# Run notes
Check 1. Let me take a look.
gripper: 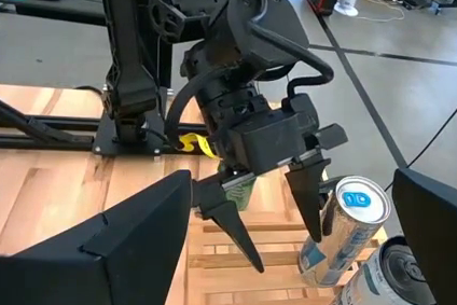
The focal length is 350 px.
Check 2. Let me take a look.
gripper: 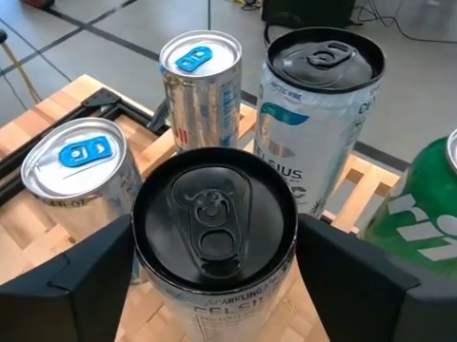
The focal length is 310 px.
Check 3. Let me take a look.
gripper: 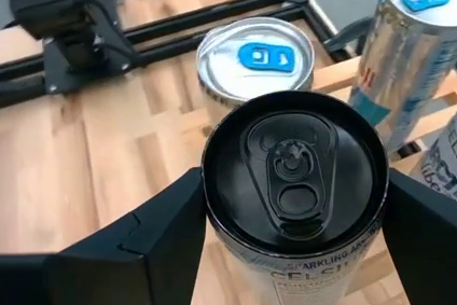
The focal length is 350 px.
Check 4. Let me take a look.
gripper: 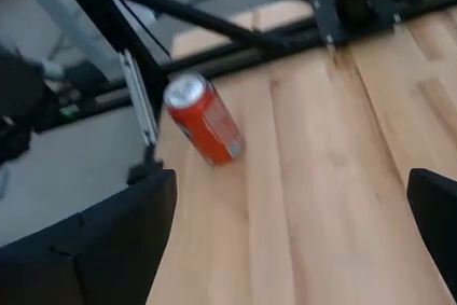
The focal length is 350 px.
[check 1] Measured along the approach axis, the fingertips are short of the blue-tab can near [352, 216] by 15.9 centimetres.
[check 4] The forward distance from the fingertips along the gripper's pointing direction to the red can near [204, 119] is 30.0 centimetres.
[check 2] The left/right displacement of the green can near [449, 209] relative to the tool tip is 11.2 centimetres right.
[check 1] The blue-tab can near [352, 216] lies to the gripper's right.
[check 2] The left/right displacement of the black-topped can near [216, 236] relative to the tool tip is 0.2 centimetres left.
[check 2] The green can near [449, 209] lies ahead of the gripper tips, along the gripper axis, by 3.3 centimetres.
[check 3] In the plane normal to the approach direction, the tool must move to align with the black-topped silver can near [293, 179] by 0.2 centimetres left and 0.8 centimetres up.
